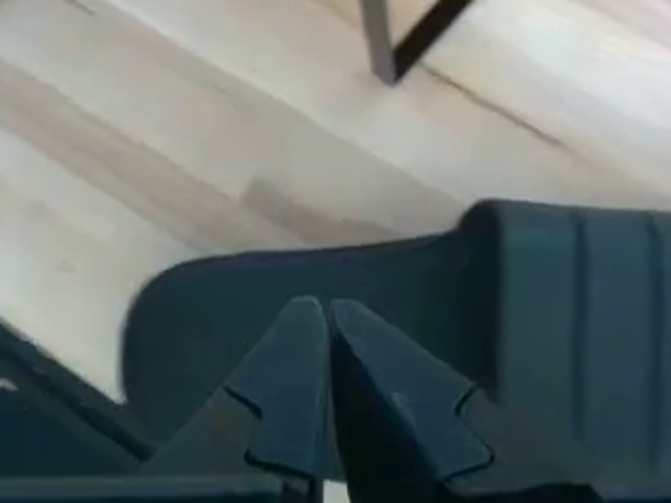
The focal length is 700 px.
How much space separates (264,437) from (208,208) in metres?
0.226

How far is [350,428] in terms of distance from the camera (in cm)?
9.3

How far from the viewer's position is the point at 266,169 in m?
0.282

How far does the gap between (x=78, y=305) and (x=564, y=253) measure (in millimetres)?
190

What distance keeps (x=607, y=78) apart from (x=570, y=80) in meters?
0.013

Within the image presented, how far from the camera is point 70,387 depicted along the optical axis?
0.944ft

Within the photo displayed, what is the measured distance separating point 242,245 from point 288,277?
1.46 inches

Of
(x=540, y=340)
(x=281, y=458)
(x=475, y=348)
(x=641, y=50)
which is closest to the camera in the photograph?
(x=281, y=458)

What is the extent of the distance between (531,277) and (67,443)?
19.8 centimetres

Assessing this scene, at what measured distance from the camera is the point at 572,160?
0.894ft

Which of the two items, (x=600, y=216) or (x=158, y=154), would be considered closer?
(x=600, y=216)

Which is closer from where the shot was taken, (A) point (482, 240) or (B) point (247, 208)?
(A) point (482, 240)

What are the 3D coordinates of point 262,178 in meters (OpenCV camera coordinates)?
(-0.030, -0.030, 0.282)

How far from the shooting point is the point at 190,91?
284 millimetres

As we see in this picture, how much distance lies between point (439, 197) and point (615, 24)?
0.307 ft

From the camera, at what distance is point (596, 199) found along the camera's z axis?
0.272 metres

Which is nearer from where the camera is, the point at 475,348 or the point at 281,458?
the point at 281,458

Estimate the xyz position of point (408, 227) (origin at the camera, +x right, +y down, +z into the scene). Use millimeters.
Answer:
(28, -10, 277)

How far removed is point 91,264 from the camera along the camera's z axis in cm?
28.7

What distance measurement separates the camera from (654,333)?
0.219 metres

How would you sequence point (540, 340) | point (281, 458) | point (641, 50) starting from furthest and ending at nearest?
point (641, 50), point (540, 340), point (281, 458)

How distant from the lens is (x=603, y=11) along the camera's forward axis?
0.272 metres

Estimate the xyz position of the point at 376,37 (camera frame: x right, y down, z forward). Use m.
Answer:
(0.016, -0.085, 0.278)
